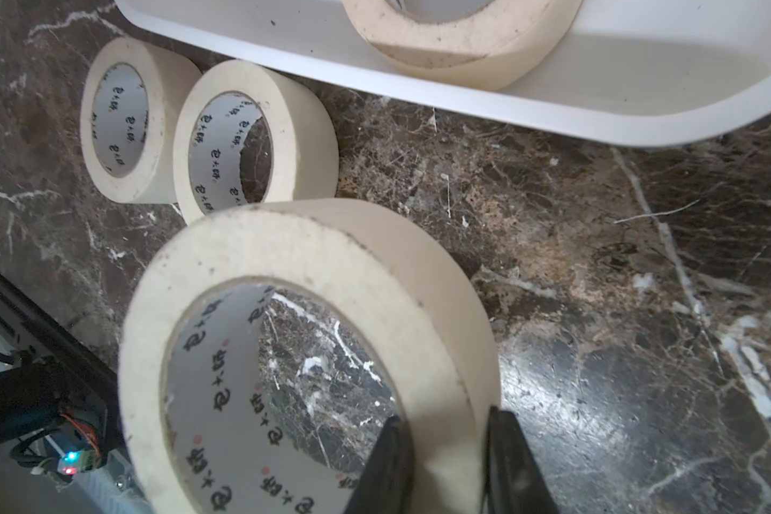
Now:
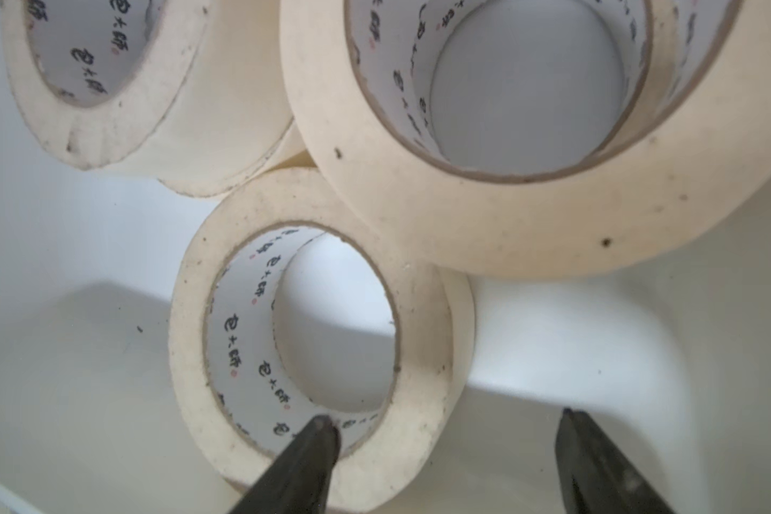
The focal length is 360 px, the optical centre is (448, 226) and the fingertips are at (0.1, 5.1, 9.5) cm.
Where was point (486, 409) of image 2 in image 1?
[587, 50]
